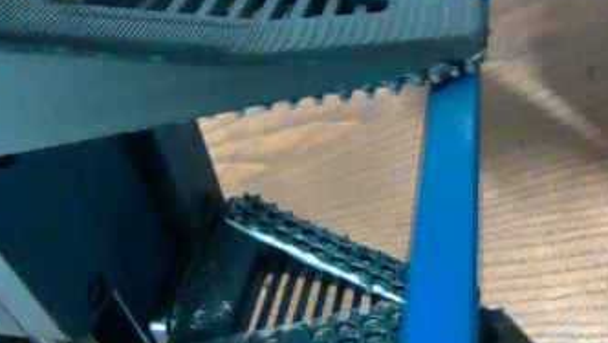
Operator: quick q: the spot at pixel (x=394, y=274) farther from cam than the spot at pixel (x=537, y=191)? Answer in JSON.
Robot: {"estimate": false}
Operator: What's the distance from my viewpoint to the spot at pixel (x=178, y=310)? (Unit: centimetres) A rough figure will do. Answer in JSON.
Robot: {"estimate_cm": 16}
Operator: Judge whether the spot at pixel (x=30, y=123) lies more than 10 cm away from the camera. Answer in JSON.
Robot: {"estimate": false}
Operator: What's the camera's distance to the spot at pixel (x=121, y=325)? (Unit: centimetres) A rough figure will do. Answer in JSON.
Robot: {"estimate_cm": 15}
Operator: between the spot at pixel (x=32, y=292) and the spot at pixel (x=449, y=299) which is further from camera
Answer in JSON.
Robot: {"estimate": "spot at pixel (x=32, y=292)"}
